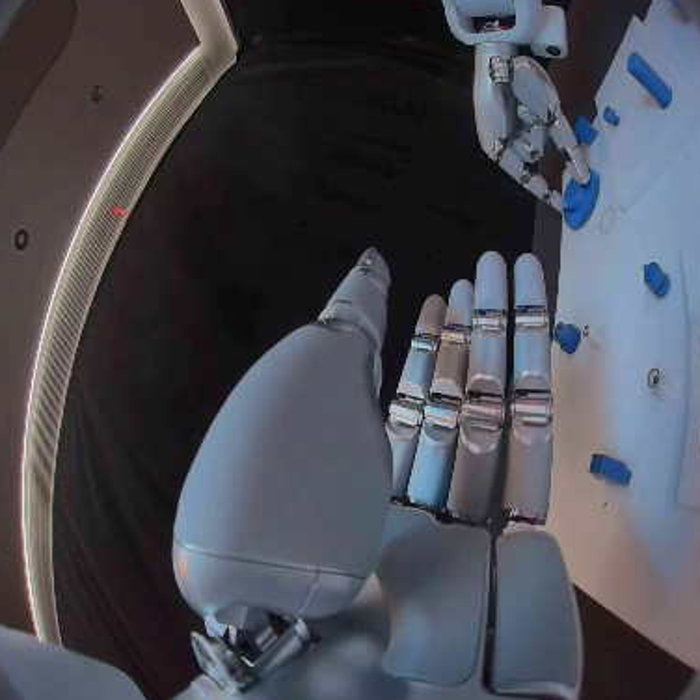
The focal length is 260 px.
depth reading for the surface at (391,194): 65.5 centimeters.
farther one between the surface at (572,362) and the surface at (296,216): The surface at (296,216).
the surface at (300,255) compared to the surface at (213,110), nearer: The surface at (300,255).
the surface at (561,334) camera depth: 17.5 centimeters.
